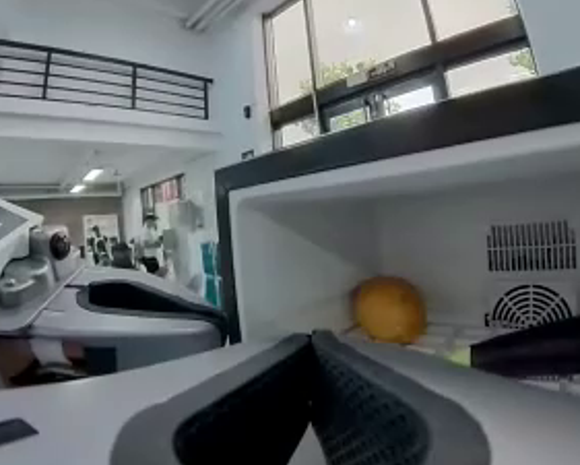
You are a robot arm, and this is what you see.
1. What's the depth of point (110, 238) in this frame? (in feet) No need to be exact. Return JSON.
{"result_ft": 19}
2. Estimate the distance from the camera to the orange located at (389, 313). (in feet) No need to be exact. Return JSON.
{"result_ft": 1}
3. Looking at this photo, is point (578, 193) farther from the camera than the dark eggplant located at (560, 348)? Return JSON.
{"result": true}
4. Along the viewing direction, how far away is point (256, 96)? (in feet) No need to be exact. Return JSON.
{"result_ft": 13}
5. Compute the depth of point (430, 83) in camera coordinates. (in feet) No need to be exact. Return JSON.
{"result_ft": 9}
